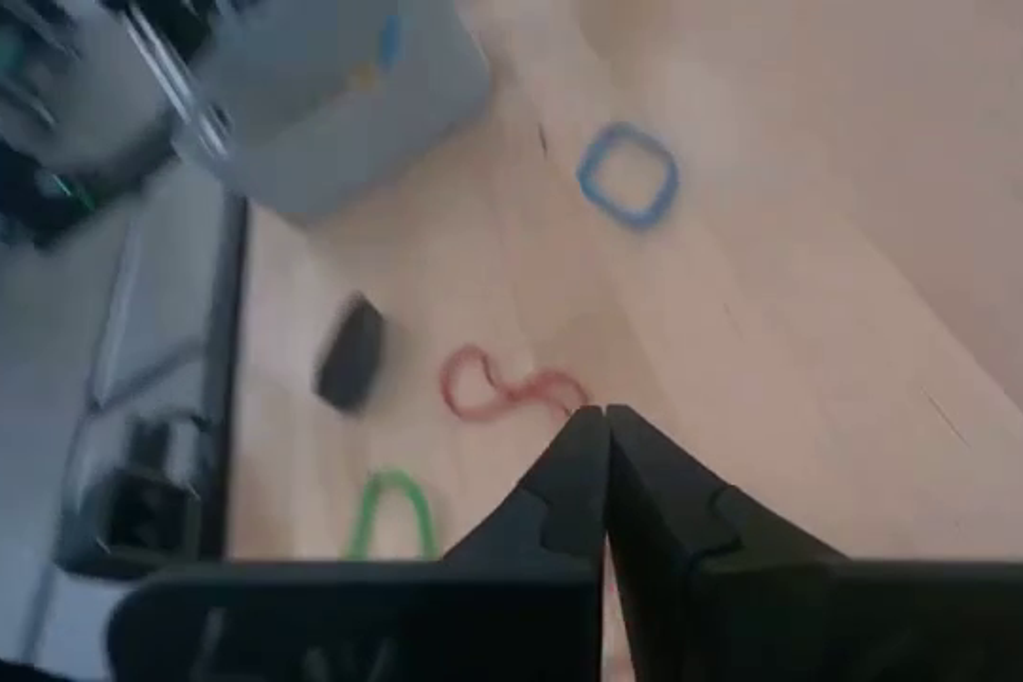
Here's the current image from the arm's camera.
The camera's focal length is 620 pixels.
How big is the small black block located at <349, 366> along its longest side, in millimeters? A rough figure will do.
Answer: 55
What would you say the width of the small black block located at <349, 366> is, in millimeters? A rough figure will do.
Answer: 25
How far is it from the pale grey-white shallow plastic bin located at <324, 131> over to the small black block located at <349, 366>, in millimeters? A rough figure will do.
Answer: 159
